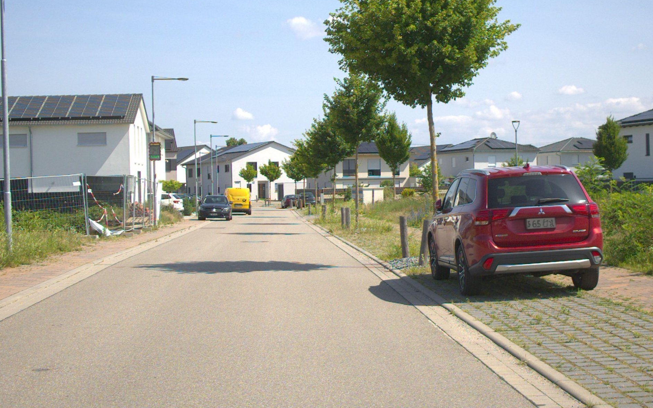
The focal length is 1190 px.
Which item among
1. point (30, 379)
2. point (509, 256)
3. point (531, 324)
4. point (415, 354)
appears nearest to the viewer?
point (30, 379)

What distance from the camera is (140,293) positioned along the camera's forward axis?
16605mm

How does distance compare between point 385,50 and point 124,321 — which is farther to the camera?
point 385,50

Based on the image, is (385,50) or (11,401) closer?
(11,401)

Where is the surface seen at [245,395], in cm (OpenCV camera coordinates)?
(-59, 139, 870)

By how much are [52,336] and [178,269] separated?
29.9ft

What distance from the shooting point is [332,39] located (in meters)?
21.8

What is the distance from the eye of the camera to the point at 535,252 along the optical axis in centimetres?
1474

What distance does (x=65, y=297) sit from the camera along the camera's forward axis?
16147 mm

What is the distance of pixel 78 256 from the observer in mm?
25034

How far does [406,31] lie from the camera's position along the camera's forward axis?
2018 cm

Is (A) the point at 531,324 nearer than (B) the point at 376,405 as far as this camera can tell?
No

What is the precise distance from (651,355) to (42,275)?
11.8m

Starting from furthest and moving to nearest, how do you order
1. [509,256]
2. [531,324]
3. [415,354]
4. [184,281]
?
1. [184,281]
2. [509,256]
3. [531,324]
4. [415,354]

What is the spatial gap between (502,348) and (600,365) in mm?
1537

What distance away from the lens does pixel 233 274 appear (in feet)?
66.8

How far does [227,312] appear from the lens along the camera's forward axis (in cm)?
1427

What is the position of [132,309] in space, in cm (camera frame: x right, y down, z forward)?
(-237, 128, 1459)

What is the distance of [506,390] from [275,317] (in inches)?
214

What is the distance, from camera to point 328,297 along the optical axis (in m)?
16.1

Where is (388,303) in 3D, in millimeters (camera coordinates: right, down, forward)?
(797, 1268, 15314)

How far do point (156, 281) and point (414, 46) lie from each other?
6034mm

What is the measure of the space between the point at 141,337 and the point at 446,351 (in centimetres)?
313
